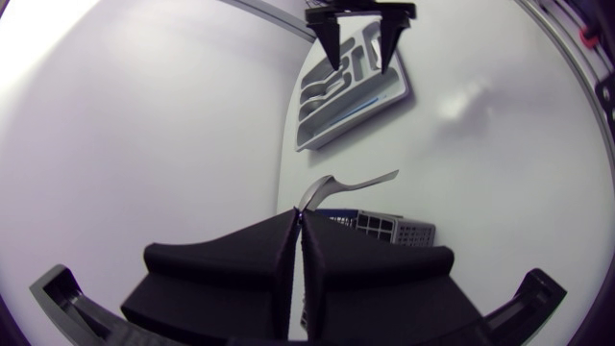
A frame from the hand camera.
| depth reading for the point at 186,224 | 23.3 inches. |
| the point at 418,189 vs the point at 366,9 depth delta | 3.9 inches. |
| the point at 153,225 camera distance | 20.8 inches. |
| estimated depth of the point at 459,220 | 9.4 inches. |
| true distance the point at 186,224 to the point at 422,214 | 24.8 inches. |
| the point at 333,196 depth estimate | 20.1 inches. |
| measured depth of the point at 422,214 | 11.8 inches. |
